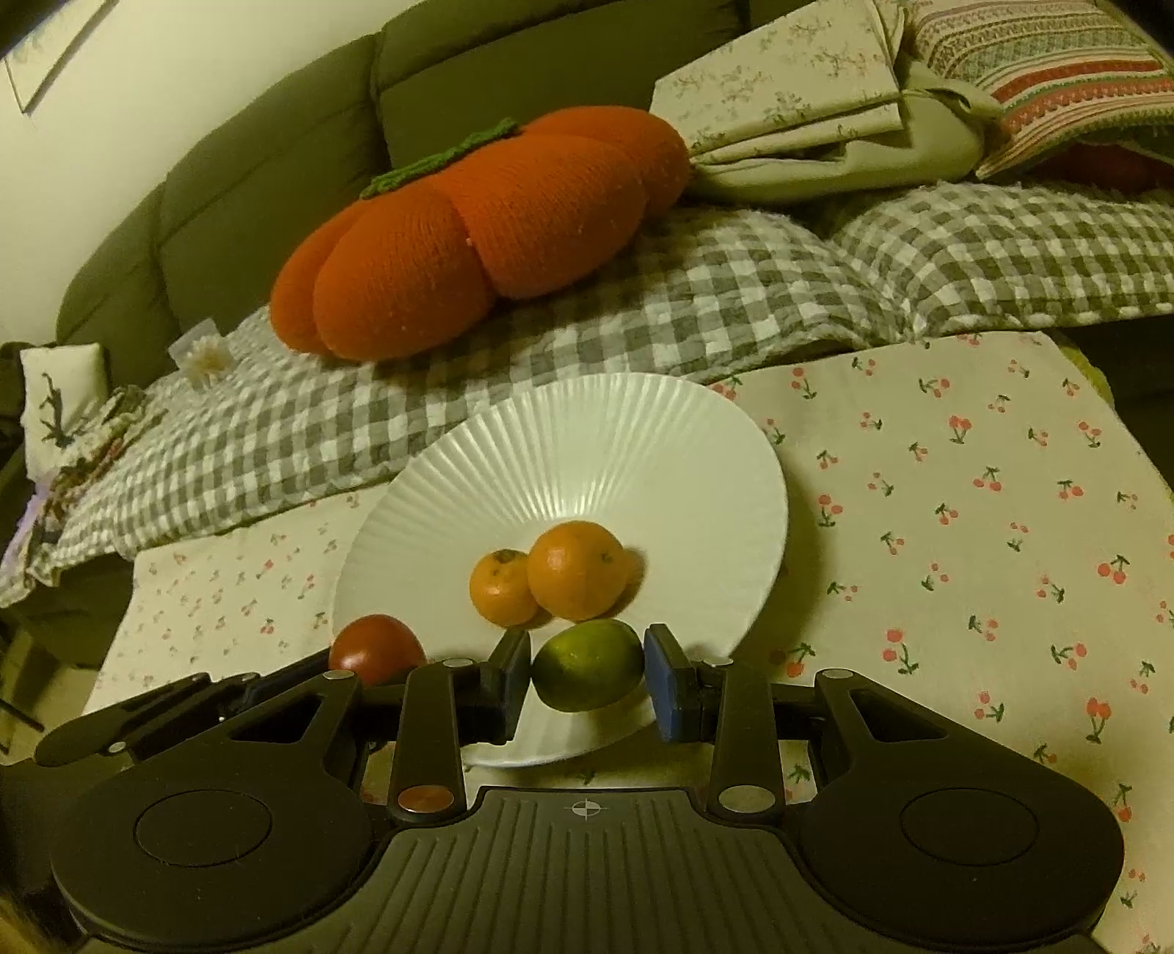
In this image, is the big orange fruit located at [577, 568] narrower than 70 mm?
yes

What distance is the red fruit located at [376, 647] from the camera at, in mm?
181 mm

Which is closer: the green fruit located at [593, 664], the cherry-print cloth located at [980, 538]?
the green fruit

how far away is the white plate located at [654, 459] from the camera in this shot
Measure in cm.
26.7 cm

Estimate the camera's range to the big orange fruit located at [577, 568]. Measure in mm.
215 mm

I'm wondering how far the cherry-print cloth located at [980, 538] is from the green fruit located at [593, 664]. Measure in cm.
18.3 cm

